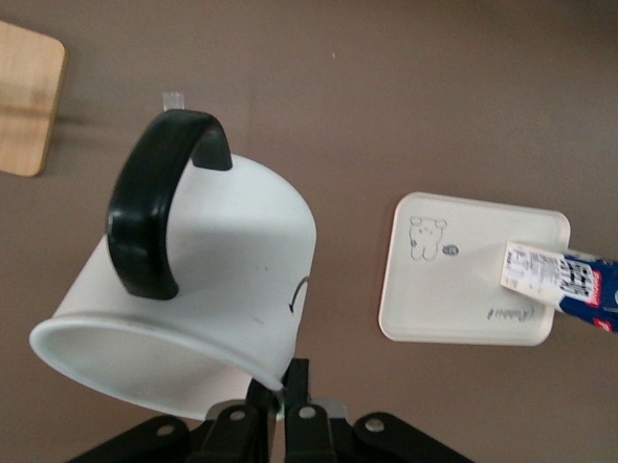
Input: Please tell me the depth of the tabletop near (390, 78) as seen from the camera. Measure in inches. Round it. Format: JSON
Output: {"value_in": 22}
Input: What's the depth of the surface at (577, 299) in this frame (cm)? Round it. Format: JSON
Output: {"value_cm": 52}
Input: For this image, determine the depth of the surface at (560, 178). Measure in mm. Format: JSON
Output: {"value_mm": 643}
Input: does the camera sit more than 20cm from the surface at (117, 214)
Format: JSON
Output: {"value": false}
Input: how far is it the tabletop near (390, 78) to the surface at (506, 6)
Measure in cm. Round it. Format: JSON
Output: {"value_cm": 21}
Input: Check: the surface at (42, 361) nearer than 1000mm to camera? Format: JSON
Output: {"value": true}
